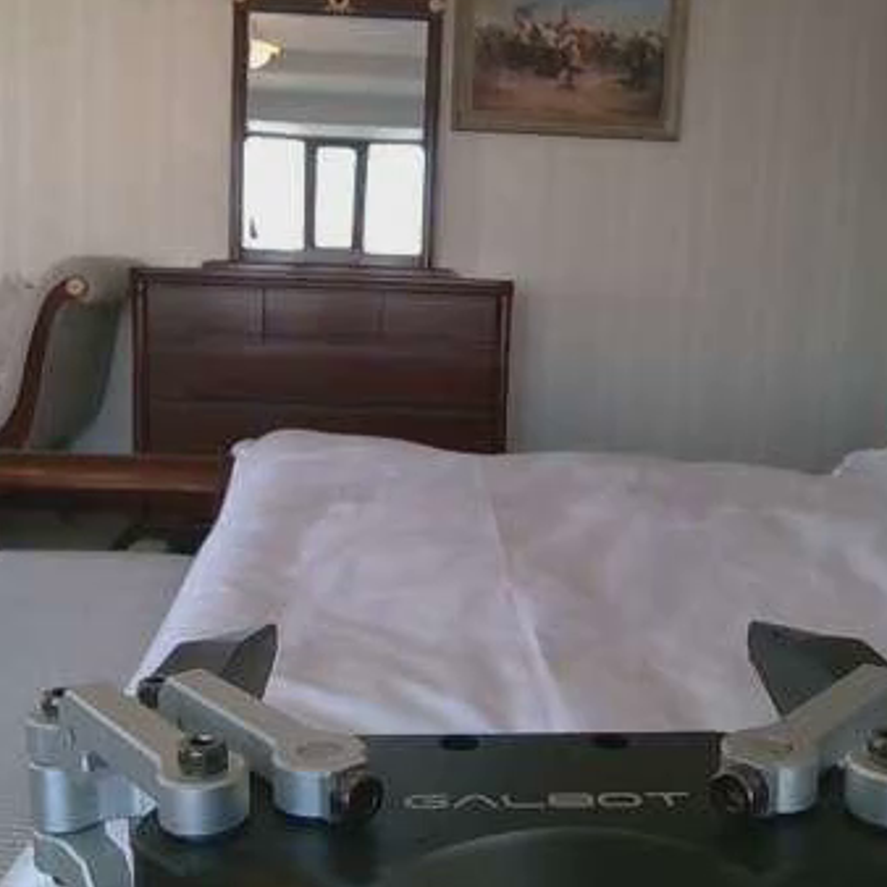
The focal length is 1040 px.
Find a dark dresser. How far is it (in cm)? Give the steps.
Position in the image: (247, 352)
Edge pixels: (135, 359), (507, 359)
Size in the image = 507 − 135 = 372 px
True size ≈ 111.9 cm
Distance from the camera = focal length × true size ÷ size in the image = 1040 × 111.9 ÷ 372 = 312.8 cm
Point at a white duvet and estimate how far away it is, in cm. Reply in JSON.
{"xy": [444, 591], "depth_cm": 94.0}
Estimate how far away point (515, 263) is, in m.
3.61
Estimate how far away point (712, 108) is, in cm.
359.3
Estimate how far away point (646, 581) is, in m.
1.01
